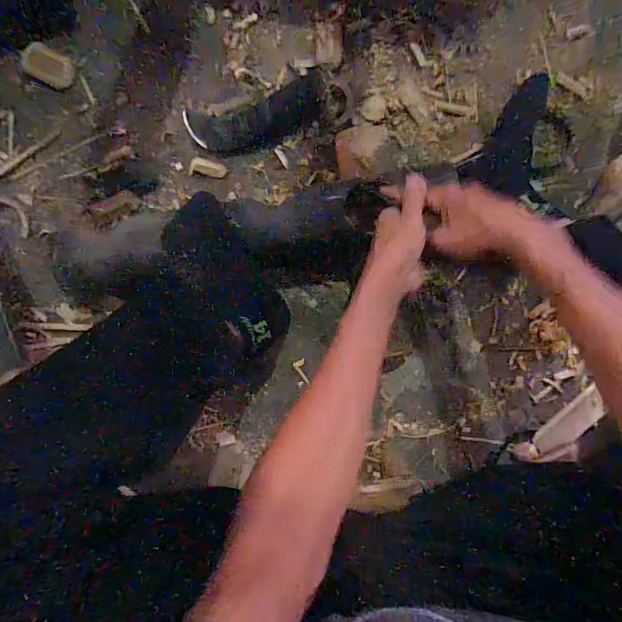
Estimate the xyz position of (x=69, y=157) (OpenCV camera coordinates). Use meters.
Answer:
(-0.309, -0.196, 0.526)

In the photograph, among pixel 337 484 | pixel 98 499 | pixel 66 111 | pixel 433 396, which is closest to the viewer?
pixel 337 484

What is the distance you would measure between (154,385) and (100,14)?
447 mm

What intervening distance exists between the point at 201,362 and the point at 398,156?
37.9 centimetres

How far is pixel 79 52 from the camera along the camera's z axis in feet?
1.63

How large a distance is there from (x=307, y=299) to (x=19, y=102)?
42.8 cm

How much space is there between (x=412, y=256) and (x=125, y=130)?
40.1cm

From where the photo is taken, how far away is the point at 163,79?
0.52m

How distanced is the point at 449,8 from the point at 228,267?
17.33 inches

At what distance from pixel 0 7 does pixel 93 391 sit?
0.44m

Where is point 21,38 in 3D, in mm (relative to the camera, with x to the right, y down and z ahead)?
(-336, -317, 479)

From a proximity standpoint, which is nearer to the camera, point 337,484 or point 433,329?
point 337,484

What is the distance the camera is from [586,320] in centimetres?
34.0

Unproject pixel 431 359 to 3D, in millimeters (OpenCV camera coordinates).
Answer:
(179, 72, 614)

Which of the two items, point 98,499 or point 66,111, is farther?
point 66,111

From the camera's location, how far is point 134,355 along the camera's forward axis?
0.49 meters

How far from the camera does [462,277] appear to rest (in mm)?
591

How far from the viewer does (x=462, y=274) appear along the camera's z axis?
1.934ft

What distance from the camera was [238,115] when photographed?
0.54m

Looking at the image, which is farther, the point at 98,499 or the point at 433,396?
the point at 433,396

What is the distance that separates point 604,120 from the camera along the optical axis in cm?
53.7

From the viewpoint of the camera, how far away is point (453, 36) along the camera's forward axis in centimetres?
53.6

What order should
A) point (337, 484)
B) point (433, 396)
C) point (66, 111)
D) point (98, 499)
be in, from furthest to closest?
1. point (433, 396)
2. point (66, 111)
3. point (98, 499)
4. point (337, 484)
